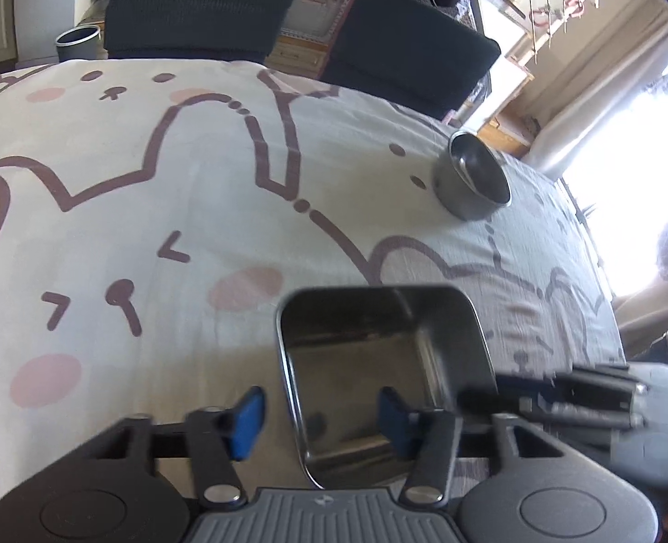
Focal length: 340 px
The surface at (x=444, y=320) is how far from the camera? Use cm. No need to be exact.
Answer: approx. 22 cm
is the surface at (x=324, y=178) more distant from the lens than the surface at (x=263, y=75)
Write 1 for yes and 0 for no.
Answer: 0
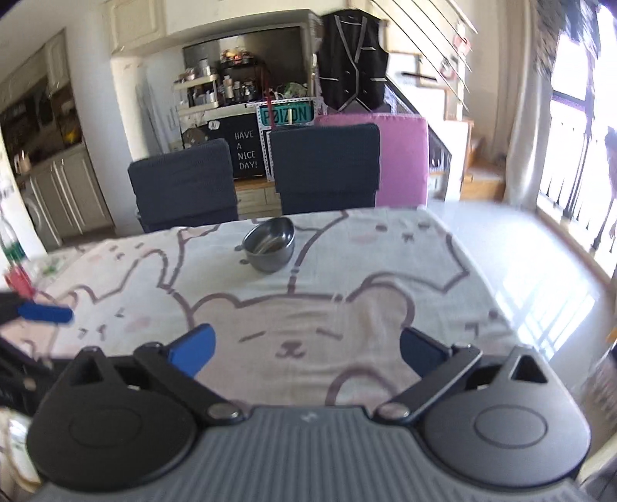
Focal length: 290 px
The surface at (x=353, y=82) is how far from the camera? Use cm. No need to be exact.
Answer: approx. 161 cm
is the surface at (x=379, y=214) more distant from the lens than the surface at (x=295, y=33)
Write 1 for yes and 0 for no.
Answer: 0
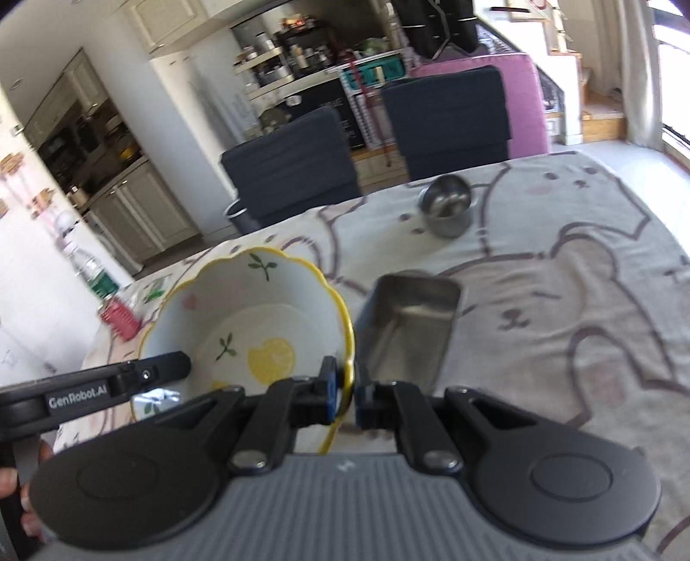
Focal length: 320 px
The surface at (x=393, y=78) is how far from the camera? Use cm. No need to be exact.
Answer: approx. 161 cm
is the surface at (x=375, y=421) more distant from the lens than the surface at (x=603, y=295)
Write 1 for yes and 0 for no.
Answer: 0
